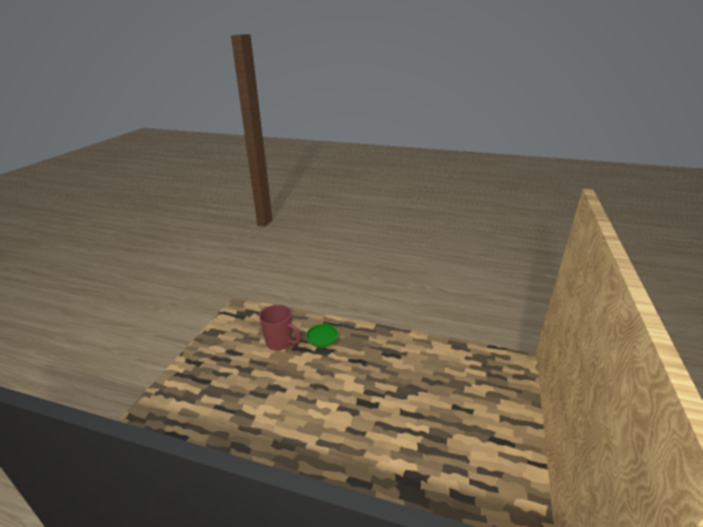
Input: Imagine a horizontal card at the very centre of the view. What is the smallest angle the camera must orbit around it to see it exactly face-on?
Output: About 59°.
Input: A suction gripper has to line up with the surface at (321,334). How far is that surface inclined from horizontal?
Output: About 1°.
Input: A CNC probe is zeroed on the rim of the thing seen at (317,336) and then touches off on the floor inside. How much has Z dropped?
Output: About 1.1 centimetres.
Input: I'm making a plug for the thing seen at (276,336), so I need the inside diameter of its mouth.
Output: About 7.8 centimetres.
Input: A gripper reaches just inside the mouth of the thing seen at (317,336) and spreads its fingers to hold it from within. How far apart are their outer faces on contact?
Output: About 8.3 centimetres.
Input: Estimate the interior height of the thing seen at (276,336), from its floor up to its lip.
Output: About 8.8 centimetres.
